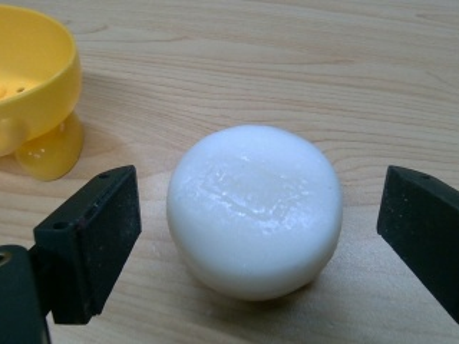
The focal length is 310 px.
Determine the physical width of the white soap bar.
5.9 cm

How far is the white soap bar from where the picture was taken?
10.7 cm

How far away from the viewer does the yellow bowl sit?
16.4 cm

